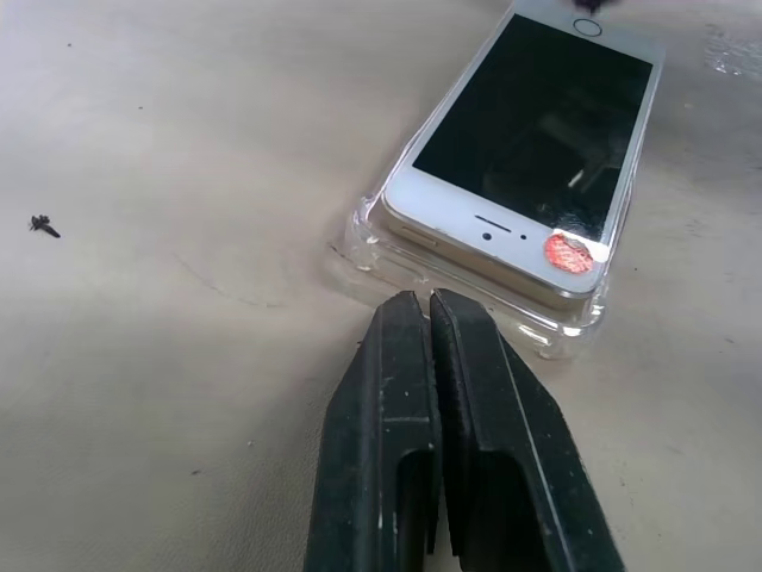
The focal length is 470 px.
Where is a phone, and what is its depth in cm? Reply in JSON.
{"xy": [514, 178], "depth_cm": 11.7}
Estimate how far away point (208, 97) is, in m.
0.130
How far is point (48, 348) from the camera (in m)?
0.085
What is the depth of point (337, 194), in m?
0.116
